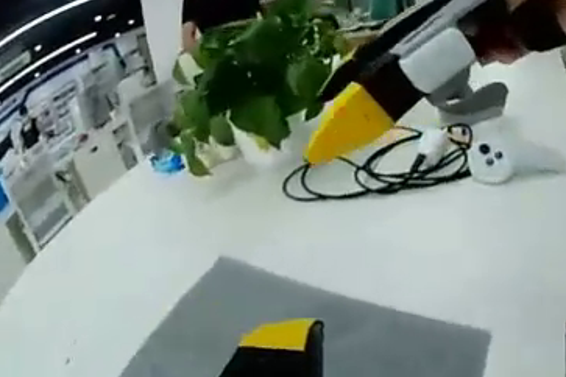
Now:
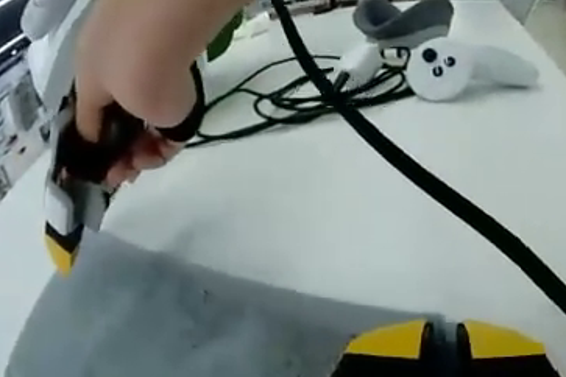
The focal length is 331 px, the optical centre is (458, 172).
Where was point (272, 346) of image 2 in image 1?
[382, 339]
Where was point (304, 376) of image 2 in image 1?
[399, 353]
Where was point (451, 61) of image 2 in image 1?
[499, 155]
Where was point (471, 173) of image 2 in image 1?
[502, 247]
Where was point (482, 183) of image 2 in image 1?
[508, 254]
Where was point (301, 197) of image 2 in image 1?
[396, 254]
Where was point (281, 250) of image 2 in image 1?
[386, 287]
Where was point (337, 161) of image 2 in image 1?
[419, 230]
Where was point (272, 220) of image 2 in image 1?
[378, 268]
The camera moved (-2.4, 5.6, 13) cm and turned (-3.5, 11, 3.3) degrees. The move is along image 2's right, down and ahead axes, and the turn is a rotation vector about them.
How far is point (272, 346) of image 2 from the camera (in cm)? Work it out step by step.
In image 1: (382, 339)
Lens distortion: too large to triangulate
Depth ≈ 10.9 cm
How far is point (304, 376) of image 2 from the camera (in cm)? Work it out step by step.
In image 1: (399, 353)
Lens distortion: too large to triangulate
Depth ≈ 10.1 cm
